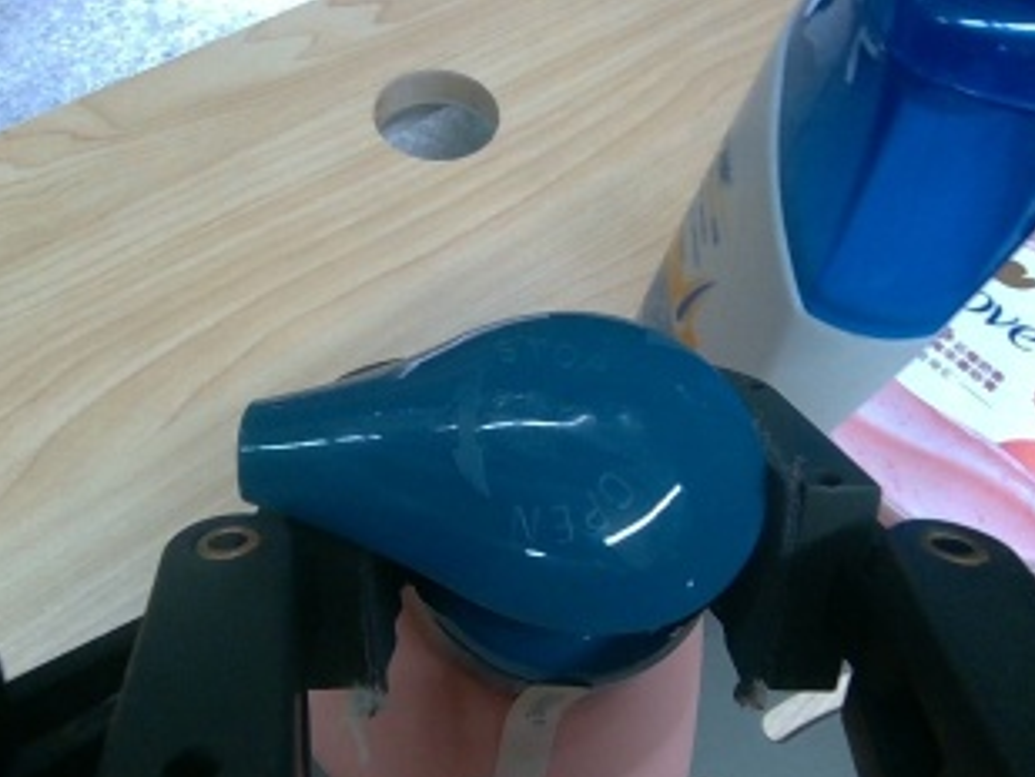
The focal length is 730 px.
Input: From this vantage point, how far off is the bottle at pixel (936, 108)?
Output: 78 millimetres
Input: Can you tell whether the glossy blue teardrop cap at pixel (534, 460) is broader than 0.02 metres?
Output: Yes
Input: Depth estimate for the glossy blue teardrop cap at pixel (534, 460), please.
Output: 76 millimetres
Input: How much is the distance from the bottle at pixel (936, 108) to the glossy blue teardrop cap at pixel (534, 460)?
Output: 58 millimetres
